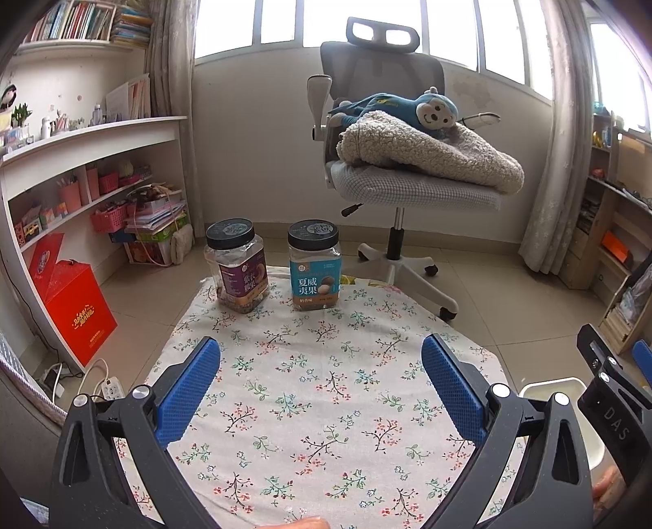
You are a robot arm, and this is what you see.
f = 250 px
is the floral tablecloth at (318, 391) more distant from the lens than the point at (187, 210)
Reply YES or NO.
NO
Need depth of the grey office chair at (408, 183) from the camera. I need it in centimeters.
The depth is 49.1 centimeters.
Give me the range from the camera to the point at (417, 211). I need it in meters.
About 1.277 meters.
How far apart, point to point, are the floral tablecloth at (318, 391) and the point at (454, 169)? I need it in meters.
I'd say 0.539 meters.
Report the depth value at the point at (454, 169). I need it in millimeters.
Roughly 491 millimeters from the viewpoint.
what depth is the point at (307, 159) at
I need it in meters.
The point at (307, 159) sits about 1.183 meters away.
